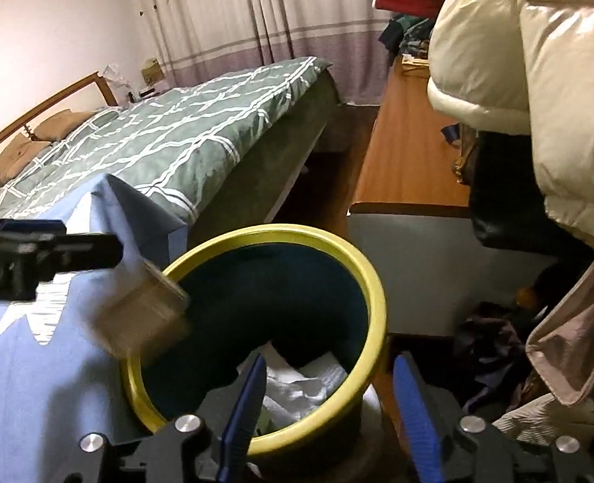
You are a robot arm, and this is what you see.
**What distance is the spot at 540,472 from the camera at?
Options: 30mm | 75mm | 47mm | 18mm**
47mm

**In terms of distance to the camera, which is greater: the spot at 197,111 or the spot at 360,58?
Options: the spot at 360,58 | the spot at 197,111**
the spot at 360,58

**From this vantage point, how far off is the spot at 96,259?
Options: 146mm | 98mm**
146mm

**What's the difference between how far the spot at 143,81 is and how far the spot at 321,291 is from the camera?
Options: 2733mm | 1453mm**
2733mm

